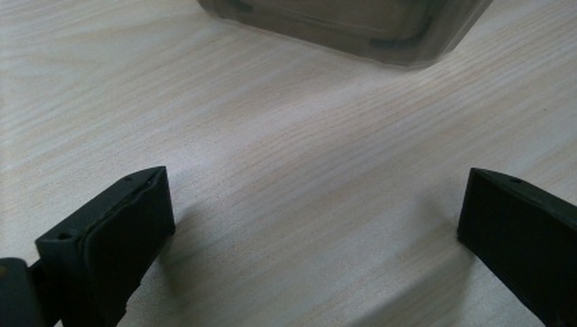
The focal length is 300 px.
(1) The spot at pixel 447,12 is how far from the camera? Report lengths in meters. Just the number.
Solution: 0.135
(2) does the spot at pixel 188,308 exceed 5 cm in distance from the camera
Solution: yep
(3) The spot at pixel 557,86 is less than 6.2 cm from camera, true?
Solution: nope
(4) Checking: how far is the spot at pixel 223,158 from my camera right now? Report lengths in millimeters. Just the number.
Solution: 115
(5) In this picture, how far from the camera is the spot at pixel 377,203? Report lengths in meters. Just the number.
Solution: 0.107
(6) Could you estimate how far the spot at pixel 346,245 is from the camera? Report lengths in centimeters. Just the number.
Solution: 10.1
